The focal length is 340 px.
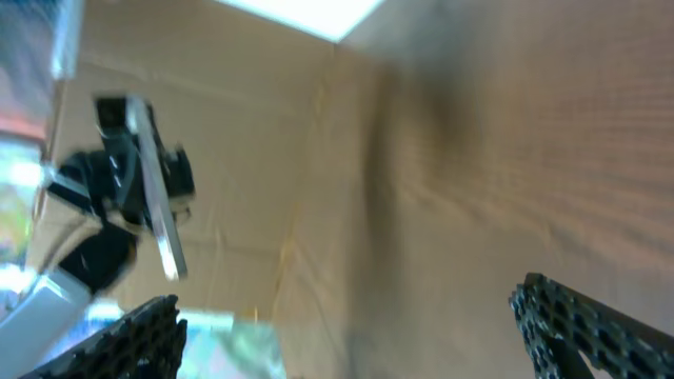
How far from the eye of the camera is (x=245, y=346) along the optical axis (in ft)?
3.252

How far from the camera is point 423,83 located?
1.428ft

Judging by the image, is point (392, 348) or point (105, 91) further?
point (105, 91)

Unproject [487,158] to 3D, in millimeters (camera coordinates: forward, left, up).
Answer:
(303, -136, 26)

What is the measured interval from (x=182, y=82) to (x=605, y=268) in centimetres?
87.2

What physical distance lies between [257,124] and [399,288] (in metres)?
0.636

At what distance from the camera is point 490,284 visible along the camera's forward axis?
0.271 m

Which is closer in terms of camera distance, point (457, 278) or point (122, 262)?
point (457, 278)

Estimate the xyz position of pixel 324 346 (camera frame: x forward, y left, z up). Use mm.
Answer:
(563, 15, -263)

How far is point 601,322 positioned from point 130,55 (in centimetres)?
95.0

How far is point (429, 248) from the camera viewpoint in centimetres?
35.4

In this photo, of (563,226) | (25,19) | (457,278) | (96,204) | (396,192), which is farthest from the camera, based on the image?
(25,19)

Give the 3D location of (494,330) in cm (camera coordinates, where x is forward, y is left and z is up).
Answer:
(25.8, -12.2, -10.8)

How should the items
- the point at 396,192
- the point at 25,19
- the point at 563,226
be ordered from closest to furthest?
1. the point at 563,226
2. the point at 396,192
3. the point at 25,19

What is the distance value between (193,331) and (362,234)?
2.287 ft

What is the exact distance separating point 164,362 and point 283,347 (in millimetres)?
784

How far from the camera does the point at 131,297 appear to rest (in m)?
0.884

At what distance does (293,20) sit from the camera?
851 mm

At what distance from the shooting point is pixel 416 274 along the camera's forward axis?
1.204ft

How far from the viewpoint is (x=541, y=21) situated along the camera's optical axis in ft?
0.904

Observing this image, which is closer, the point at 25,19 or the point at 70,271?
the point at 70,271

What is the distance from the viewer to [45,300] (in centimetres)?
35.2

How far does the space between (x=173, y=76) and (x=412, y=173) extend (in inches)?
26.53
